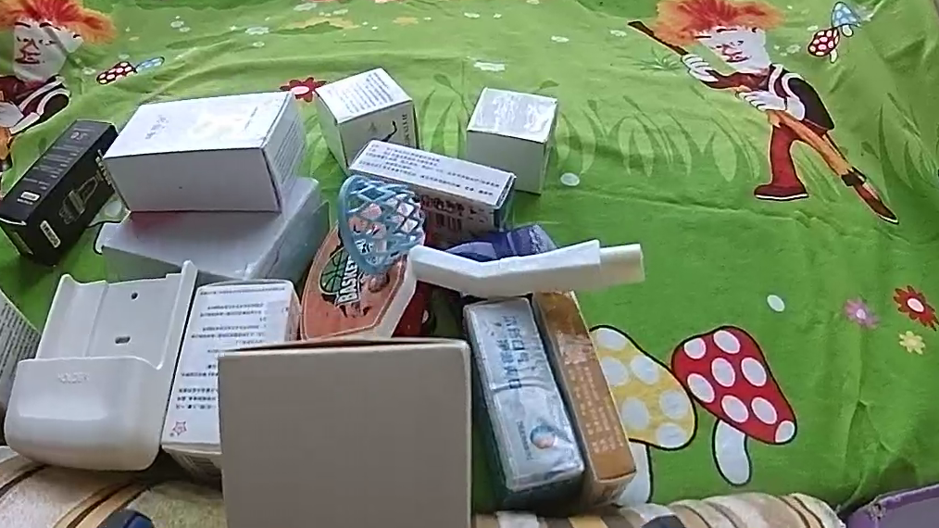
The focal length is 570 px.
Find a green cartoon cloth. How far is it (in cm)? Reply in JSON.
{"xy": [848, 320], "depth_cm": 21.7}
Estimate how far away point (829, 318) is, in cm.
21.9
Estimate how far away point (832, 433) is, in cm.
19.0
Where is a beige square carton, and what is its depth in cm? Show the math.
Position in the image: (344, 437)
Opposite edges: (223, 463), (469, 461)
Size in the image = √((469 − 223)² + (463 − 461)²) = 246 px
Physical size ≈ 5.1 cm
Depth = focal length × physical size ÷ size in the image = 570 × 5.1 ÷ 246 = 11.8 cm
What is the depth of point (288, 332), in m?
0.199
